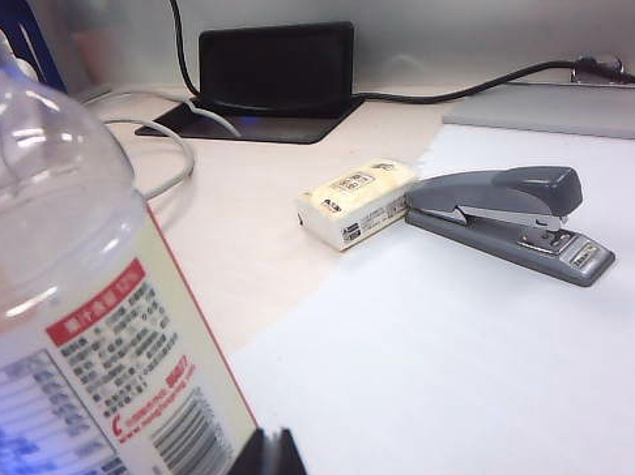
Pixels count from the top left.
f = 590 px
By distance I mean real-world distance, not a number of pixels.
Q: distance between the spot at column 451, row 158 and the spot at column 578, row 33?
18.1 cm
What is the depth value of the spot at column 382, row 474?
26.5 cm
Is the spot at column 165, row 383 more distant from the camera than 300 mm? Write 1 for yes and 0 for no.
0
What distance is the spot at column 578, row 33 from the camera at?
53.4 cm
